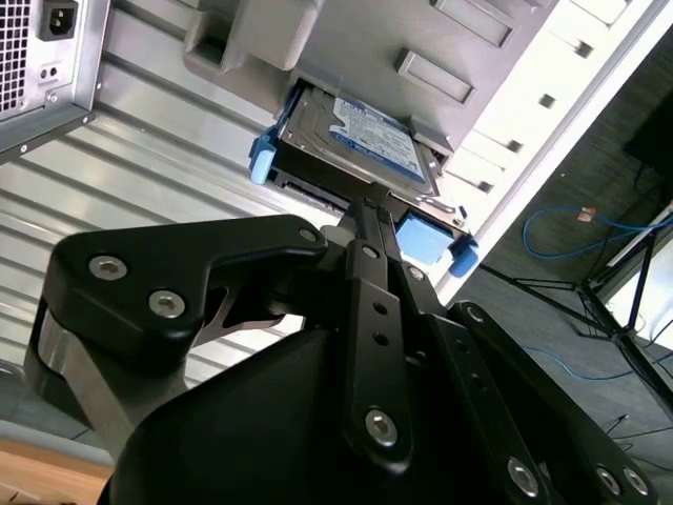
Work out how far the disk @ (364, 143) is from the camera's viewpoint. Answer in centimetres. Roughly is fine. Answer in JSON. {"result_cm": 23}
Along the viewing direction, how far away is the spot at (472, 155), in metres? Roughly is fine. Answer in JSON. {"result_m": 0.34}
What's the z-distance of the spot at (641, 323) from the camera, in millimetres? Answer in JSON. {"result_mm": 1284}
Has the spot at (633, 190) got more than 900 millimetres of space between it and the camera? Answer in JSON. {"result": true}
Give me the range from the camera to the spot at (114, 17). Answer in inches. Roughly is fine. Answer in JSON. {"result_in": 12}
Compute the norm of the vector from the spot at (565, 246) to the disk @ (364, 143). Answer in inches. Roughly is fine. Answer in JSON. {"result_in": 51}
